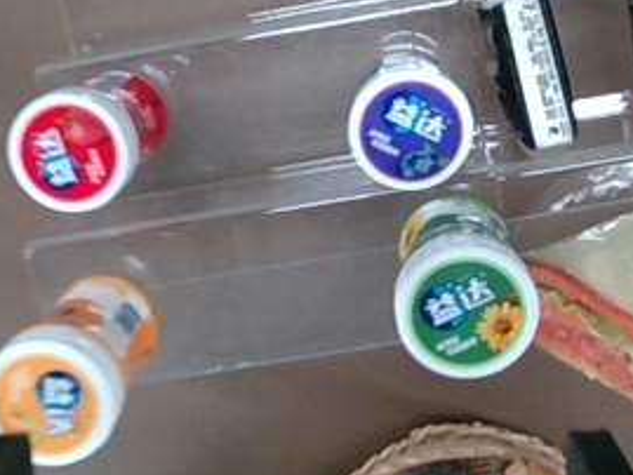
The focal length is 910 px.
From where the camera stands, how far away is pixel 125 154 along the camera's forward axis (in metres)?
0.409

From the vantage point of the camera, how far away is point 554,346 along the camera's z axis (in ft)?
1.358

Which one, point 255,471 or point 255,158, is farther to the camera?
point 255,471

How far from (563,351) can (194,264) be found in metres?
0.269

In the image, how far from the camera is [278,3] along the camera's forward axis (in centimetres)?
54.5

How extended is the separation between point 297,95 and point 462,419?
24.0 cm

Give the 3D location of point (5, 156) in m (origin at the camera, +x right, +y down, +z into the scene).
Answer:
(-0.198, -0.053, 0.588)

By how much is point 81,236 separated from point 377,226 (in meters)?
0.188

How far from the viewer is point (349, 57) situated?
1.802 ft

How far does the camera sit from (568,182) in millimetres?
496

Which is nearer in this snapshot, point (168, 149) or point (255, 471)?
point (168, 149)

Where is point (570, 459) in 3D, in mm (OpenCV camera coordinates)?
(37, 32, 135)

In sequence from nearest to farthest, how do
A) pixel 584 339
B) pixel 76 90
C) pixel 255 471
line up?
1. pixel 584 339
2. pixel 76 90
3. pixel 255 471

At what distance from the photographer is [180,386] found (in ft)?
2.045

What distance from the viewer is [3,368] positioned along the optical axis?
372mm

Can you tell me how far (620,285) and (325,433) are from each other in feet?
1.020

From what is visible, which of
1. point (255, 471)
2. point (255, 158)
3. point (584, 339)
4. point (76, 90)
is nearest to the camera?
point (584, 339)

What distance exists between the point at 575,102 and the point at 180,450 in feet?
1.142

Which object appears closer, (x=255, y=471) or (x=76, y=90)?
(x=76, y=90)

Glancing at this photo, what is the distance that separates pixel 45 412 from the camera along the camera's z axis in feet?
1.233

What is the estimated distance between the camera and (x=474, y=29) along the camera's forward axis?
529 millimetres

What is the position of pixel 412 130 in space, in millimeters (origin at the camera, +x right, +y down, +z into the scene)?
(42, -47, 395)

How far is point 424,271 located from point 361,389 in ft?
0.910
